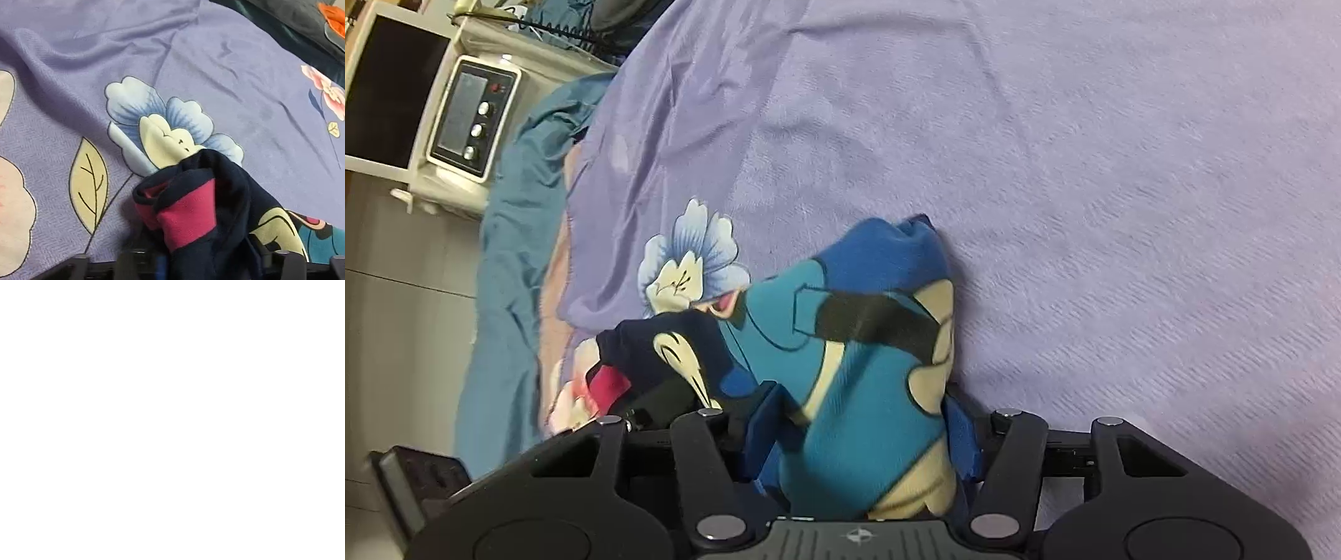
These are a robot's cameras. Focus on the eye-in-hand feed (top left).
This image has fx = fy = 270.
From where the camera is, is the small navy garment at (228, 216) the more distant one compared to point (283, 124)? nope
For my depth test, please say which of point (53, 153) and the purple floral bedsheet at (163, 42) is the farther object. the purple floral bedsheet at (163, 42)
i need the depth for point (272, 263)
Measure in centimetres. about 8.7 cm
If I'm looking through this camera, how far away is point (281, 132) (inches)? about 10.8 in
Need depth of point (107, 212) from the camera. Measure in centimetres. about 14.6 cm
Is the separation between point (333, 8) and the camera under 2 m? yep
